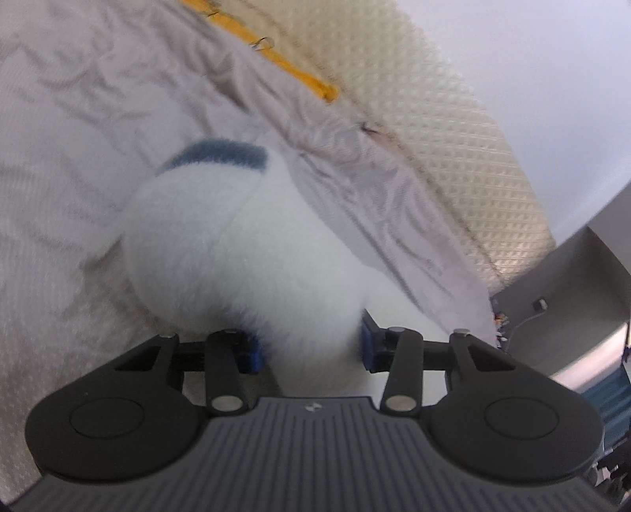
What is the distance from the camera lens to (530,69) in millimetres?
831

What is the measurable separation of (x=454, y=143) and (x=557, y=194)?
0.719m

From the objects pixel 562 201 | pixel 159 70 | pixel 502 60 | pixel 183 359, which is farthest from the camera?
pixel 562 201

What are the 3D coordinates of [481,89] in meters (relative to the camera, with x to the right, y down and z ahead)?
(0.664, -0.636, 0.926)

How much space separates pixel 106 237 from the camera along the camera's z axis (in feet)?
0.672

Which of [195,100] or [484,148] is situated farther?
[484,148]

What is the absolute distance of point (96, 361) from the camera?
0.142 metres

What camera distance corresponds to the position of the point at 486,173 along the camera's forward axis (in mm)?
1022

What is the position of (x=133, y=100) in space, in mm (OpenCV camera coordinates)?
(-256, -205, 317)

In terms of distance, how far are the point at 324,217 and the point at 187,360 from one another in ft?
1.521

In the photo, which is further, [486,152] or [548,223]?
[548,223]

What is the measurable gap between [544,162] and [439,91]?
0.663 m

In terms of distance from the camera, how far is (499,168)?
1008 millimetres

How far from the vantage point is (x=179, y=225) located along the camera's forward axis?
10.1 centimetres

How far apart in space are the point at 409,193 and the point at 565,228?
116.8 cm

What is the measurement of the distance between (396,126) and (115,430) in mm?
1094

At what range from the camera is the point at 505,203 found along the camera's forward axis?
1070mm

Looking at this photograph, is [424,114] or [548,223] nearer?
[424,114]

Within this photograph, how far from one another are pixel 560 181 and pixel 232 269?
1615 millimetres

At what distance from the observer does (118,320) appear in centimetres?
17.4

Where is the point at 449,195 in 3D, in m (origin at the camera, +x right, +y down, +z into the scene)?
(0.532, -0.206, 1.080)

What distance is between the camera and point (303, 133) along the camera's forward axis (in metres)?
0.668

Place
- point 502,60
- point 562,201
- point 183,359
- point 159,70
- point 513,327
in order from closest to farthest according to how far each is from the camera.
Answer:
point 183,359, point 159,70, point 502,60, point 562,201, point 513,327
